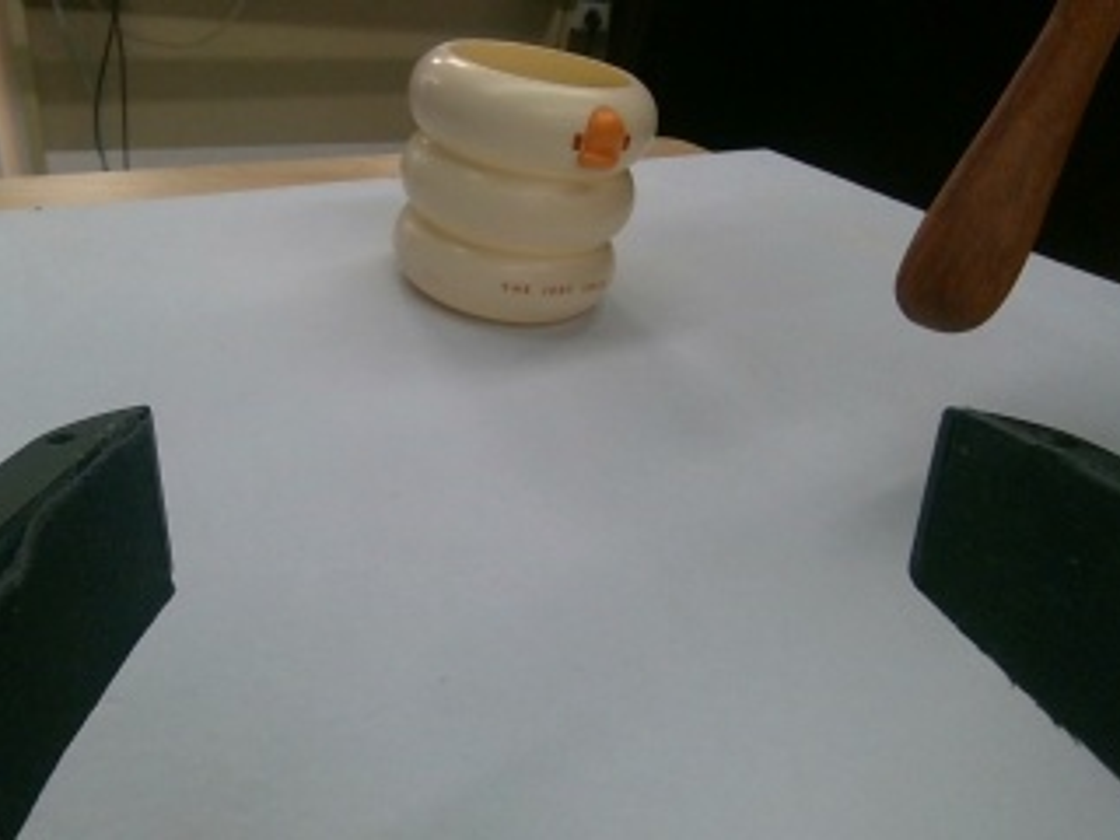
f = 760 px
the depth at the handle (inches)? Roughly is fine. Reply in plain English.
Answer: Depth: 8 inches.
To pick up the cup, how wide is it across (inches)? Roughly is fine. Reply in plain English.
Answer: I'd estimate 4 inches.
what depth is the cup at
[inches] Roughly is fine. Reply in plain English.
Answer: I'd estimate 11 inches.
